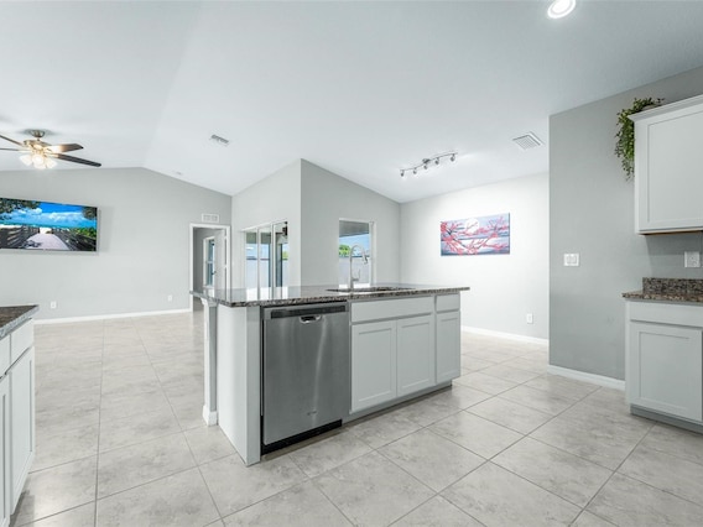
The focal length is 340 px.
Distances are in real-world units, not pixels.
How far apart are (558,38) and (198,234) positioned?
9912mm

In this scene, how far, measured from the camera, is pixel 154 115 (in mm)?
4389

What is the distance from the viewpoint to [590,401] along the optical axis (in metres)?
2.80

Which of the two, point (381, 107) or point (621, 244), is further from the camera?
point (381, 107)

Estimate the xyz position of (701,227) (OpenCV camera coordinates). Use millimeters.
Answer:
(2462, -258, 2472)

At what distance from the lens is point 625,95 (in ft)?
9.98

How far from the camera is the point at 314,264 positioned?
533cm

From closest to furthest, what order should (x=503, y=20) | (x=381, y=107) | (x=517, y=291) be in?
1. (x=503, y=20)
2. (x=381, y=107)
3. (x=517, y=291)

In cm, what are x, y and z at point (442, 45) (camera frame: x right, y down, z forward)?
(72, -173, 270)

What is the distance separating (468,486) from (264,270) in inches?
242

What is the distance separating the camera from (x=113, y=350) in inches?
167

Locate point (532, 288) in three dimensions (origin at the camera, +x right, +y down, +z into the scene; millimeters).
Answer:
(2543, 358, 4841)

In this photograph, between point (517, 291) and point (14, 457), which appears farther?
point (517, 291)

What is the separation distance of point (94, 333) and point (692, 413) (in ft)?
23.0

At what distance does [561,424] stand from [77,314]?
25.3ft

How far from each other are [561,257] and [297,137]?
11.5 feet

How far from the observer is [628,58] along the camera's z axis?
266 centimetres

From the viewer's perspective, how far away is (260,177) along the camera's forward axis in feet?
21.1

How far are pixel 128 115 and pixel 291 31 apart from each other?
285cm

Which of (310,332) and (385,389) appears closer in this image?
(310,332)

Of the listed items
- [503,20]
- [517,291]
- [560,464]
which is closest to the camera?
[560,464]

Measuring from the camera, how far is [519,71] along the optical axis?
288 cm

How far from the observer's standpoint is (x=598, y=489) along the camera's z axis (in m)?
1.71
